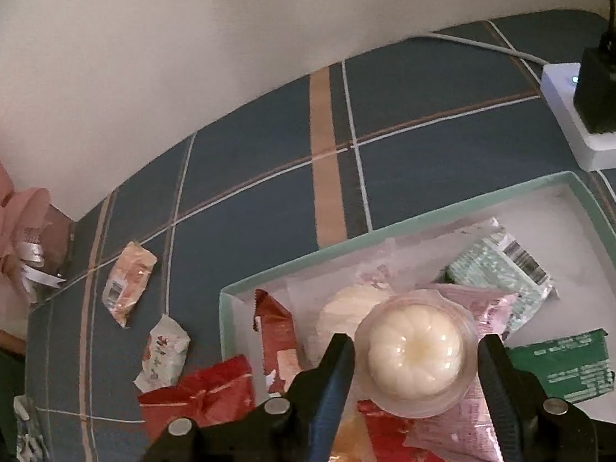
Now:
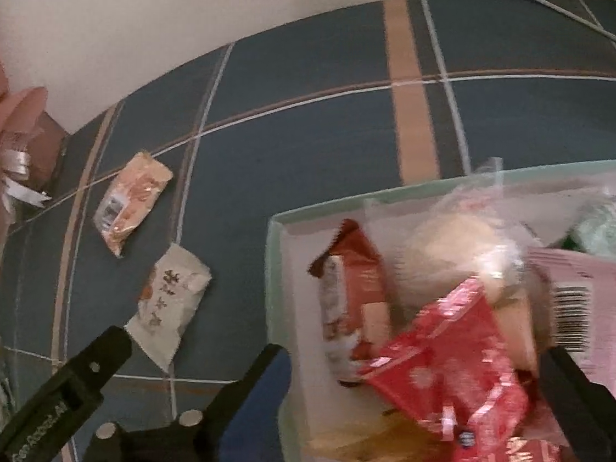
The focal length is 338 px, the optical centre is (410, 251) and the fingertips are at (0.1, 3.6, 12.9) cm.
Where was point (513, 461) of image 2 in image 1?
out of view
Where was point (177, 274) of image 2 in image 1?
[166, 338]
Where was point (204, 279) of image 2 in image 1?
[185, 341]
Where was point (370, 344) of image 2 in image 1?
[283, 381]
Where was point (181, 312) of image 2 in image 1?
[172, 367]
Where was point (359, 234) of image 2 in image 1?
[270, 298]
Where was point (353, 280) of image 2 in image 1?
[269, 334]
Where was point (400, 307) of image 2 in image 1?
[307, 353]
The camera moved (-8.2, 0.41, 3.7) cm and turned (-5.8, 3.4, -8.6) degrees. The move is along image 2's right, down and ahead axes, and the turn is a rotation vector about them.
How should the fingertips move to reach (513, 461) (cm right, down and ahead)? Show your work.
In image 1: out of view, so can't triangulate
Depth ≈ 15.4 cm
Right of the camera ≈ 5.6 cm
Down from the camera ≈ 11.5 cm
From the fingertips = (right, down, depth) − fingertips = (5.6, 11.5, 15.4) − (0.1, 3.6, 12.9) = (5.5, 7.9, 2.5) cm
If I closed now, would that point be between the fingertips? no
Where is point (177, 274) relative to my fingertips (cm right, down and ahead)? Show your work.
In image 1: (166, 338)
Lens distortion: too large to triangulate
Depth ≈ 20.3 cm
Right of the camera ≈ -17.0 cm
Down from the camera ≈ 1.7 cm
From the fingertips = (right, down, depth) − fingertips = (-17.0, 1.7, 20.3) − (0.1, 3.6, 12.9) = (-17.1, -1.9, 7.4) cm
If I closed now, would that point be between the fingertips? no
